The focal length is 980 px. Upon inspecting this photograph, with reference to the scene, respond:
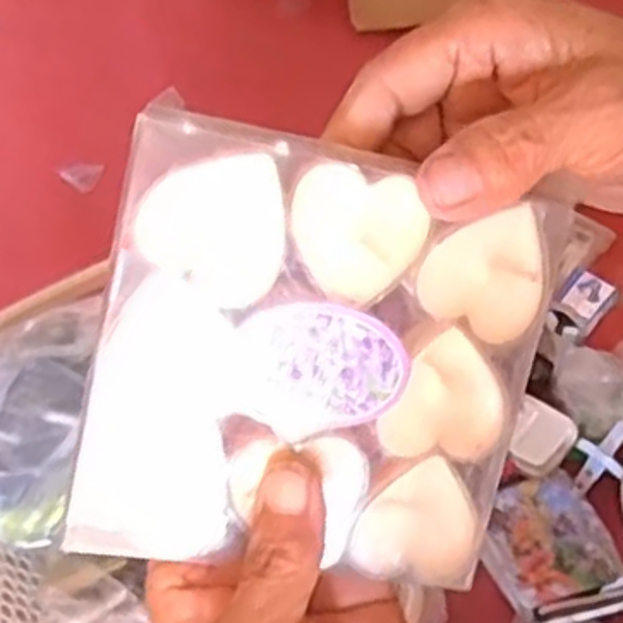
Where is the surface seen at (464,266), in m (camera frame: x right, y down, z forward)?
(0.042, -0.012, 0.264)

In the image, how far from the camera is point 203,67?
1168 millimetres

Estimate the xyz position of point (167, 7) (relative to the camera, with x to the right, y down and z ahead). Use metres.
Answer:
(-0.177, -0.379, 1.222)

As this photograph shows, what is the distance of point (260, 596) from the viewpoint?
25.3cm

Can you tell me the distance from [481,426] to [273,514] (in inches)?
2.47

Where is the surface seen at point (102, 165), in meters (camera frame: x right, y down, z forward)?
(-0.229, -0.162, 1.096)

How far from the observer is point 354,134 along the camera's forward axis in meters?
0.266

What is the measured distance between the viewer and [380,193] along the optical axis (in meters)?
0.253

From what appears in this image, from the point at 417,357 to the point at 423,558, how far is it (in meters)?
0.060

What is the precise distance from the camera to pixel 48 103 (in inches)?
46.47

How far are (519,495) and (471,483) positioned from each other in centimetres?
54.9

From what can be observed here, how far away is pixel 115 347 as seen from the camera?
0.832ft

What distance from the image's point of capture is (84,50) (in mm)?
1220

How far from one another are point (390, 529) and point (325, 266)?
8.1 cm

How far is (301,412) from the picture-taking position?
0.265 metres

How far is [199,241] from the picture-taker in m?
0.250
